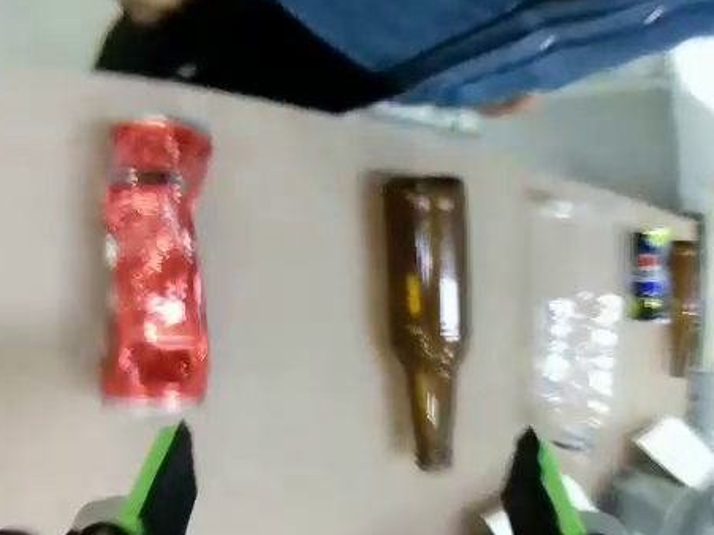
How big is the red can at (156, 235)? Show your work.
True size ≈ 12.8 cm
Endpoints: (154, 409), (159, 118)
Apparent size = √((159 - 154)² + (409 - 118)²) = 291 px
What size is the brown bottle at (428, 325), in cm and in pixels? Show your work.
True size ≈ 19.2 cm
Endpoints: (423, 178), (434, 469)
Apparent size = √((434 - 423)² + (469 - 178)²) = 291 px
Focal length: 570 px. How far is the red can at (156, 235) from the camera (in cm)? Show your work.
Distance = focal length × true size / apparent size = 570 × 12.8 / 291 = 25.1 cm
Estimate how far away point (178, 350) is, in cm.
24.8
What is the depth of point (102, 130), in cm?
26.8
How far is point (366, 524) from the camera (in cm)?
38.5
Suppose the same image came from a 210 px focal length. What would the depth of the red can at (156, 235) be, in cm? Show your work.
Distance = focal length × true size / apparent size = 210 × 12.8 / 291 = 9.2 cm
